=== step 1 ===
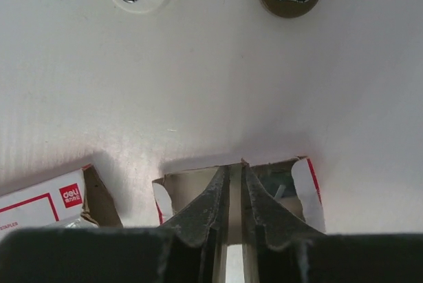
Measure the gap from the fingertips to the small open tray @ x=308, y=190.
3.8 cm
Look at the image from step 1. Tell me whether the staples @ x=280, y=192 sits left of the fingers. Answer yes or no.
no
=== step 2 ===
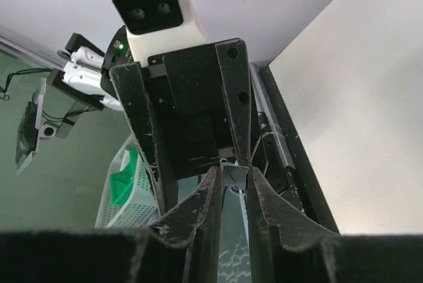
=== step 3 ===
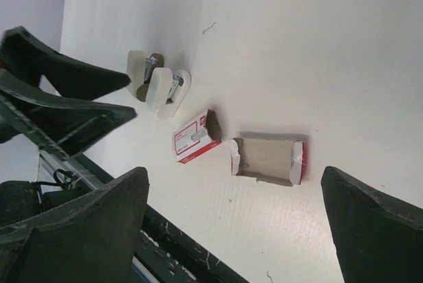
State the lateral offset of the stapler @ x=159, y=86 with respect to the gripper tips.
left: 9.2 cm
